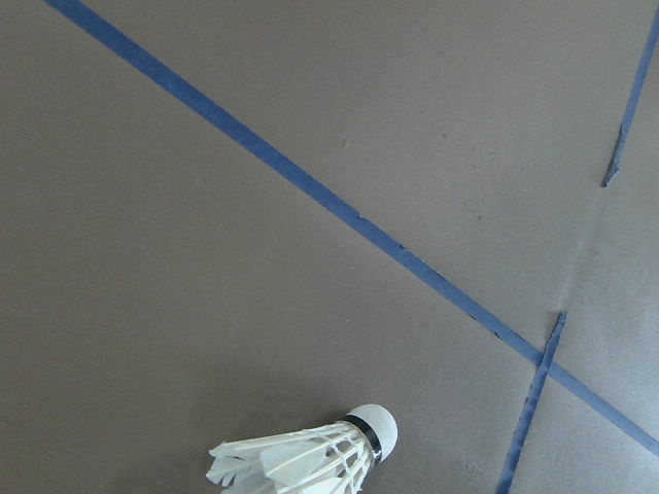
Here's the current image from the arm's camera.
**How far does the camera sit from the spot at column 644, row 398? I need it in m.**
0.373 m.

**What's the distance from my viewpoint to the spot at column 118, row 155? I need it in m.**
0.216 m.

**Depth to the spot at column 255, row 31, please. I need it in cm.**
25.3 cm.

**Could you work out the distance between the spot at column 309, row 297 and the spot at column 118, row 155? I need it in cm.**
11.2 cm.

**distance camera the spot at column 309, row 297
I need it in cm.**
25.1 cm.

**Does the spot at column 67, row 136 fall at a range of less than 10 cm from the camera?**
No.

